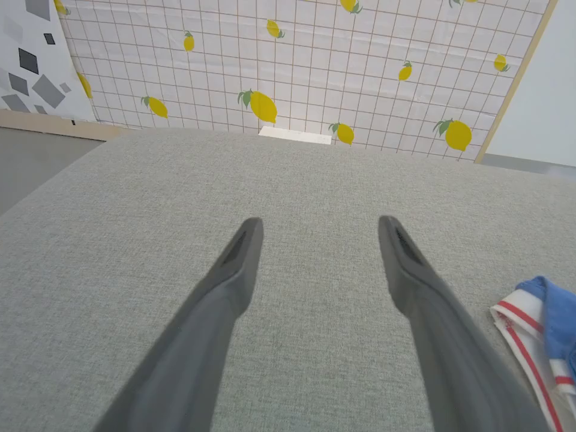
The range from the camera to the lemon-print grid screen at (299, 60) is 78.0 centimeters.
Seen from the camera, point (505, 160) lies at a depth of 102.1 centimeters.
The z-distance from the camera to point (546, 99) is 86.3 centimeters.
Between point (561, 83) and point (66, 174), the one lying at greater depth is point (561, 83).
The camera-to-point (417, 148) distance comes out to 87.5 centimeters.
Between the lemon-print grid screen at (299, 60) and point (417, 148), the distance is 44.1 centimeters.
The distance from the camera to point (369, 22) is 69.1 centimeters.
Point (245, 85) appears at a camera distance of 85.3 centimeters.
